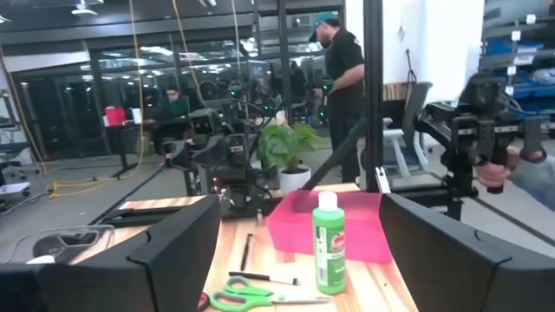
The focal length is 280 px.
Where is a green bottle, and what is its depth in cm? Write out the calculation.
Position in the image: (328, 215)
Edges: (327, 191), (330, 294)
Apparent span = sqrt((330 - 327)^2 + (294 - 191)^2) = 103 px
Actual span: about 16.9 cm
Depth = focal length * actual span / apparent span = 280 * 16.9 / 103 = 45.9 cm
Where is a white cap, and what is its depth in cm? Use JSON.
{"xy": [326, 196], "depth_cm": 43.9}
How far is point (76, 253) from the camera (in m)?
0.638
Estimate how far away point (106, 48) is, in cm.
427.3
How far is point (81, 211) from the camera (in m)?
3.223
